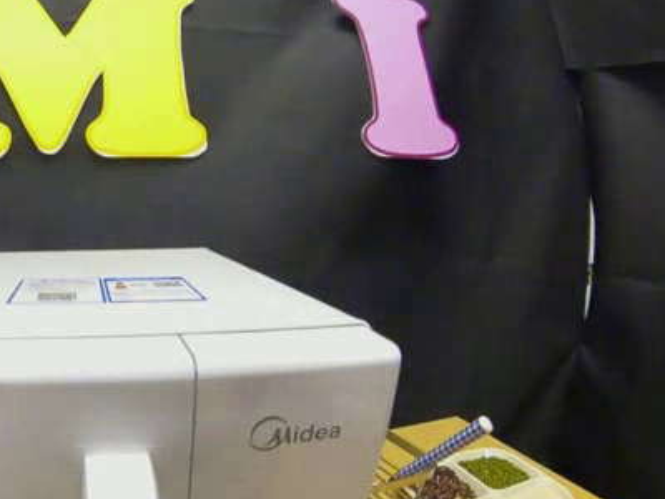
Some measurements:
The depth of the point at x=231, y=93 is 64.2 centimetres.
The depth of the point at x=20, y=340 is 13.2 centimetres.
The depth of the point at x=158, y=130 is 59.8 centimetres.
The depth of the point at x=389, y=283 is 73.1 centimetres.
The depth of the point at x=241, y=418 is 14.9 centimetres.
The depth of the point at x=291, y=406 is 15.6 centimetres.
